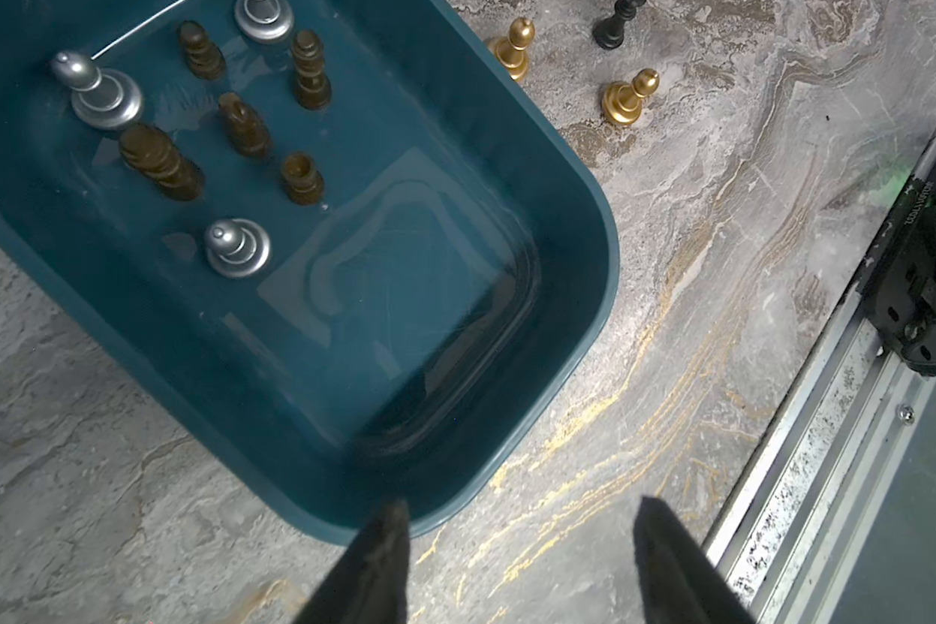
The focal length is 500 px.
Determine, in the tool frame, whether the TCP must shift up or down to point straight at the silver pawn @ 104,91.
up

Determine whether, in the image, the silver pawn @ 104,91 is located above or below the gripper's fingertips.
above

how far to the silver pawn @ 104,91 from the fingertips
228 millimetres

